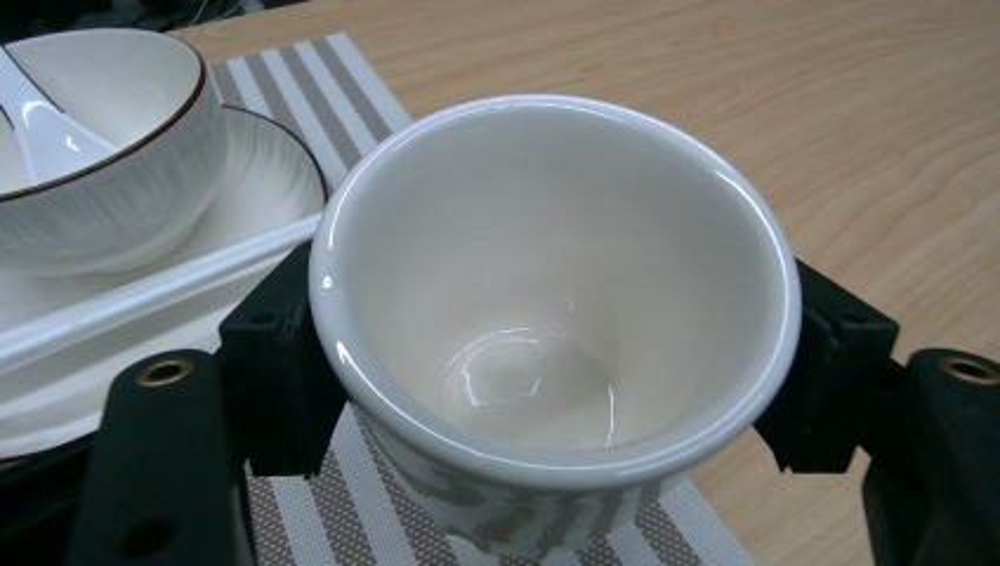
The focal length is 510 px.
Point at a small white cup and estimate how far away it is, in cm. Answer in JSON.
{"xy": [555, 319], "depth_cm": 13.0}
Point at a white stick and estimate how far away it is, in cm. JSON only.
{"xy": [145, 293], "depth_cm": 17.8}
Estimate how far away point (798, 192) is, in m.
0.273
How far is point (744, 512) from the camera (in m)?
0.174
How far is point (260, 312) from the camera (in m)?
0.076
